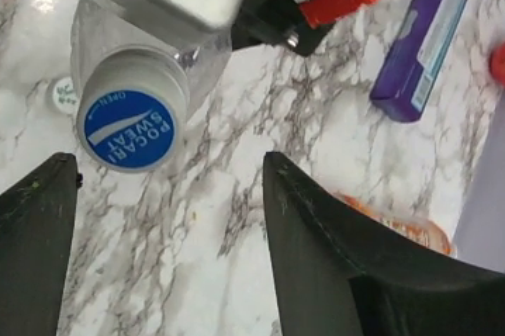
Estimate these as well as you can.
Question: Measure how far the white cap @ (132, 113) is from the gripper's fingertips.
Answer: Approx. 1.8cm

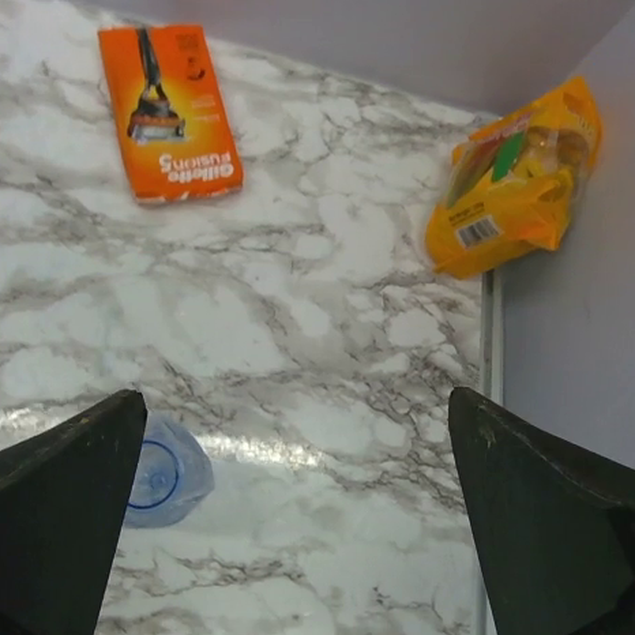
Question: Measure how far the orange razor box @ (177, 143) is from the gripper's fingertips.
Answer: Approx. 40.5cm

